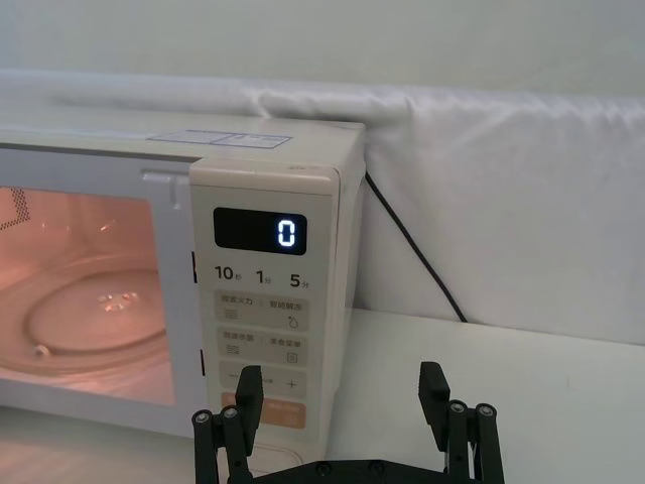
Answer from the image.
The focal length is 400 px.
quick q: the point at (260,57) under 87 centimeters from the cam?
Yes.
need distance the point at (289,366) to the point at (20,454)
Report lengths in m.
The distance is about 0.261 meters.
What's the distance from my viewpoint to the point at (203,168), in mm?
Around 212 millimeters.
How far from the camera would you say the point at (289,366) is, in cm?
Its depth is about 24.9 centimeters.
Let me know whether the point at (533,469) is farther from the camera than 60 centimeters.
No.
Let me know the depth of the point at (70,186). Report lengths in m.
I'd estimate 0.225 meters.
